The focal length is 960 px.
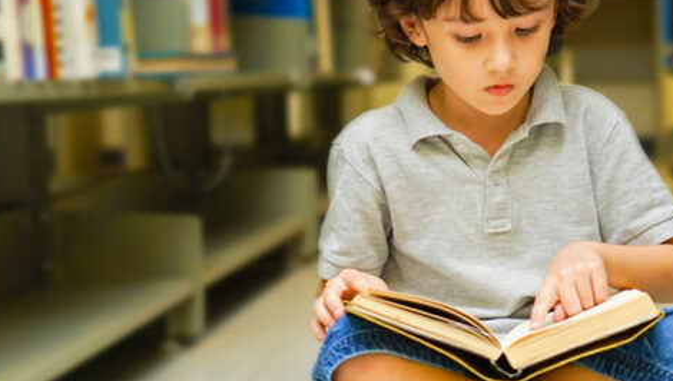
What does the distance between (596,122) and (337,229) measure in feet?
0.84

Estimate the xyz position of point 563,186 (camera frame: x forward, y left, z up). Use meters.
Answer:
(0.84, -0.20, 0.00)

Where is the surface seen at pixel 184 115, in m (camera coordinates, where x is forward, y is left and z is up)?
(2.58, 0.40, 0.20)

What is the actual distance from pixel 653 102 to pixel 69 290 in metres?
3.29

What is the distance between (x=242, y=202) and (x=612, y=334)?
1862 millimetres

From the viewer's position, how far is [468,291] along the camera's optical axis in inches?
33.2

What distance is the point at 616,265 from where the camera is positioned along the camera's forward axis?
2.56 ft

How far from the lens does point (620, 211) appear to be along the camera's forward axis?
0.83m

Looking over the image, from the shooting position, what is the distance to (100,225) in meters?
1.75

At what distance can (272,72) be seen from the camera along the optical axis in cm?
233

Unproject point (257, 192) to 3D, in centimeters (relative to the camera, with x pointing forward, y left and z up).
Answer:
(250, 20, -1)

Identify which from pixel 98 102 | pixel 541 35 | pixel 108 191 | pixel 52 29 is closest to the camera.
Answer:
pixel 541 35

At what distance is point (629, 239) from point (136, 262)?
1.09 m

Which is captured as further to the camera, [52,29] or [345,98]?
[345,98]

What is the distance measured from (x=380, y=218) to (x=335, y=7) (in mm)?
2290

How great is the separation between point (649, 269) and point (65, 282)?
1.18m

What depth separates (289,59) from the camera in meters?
2.42

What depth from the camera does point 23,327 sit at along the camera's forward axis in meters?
1.39

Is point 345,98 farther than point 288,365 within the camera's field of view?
Yes

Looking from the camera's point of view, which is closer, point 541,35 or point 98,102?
point 541,35

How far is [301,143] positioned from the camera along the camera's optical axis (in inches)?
135

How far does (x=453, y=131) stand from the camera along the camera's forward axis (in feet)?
2.78

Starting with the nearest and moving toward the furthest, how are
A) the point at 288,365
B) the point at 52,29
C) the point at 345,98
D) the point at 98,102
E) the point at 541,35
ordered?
the point at 541,35, the point at 52,29, the point at 288,365, the point at 98,102, the point at 345,98
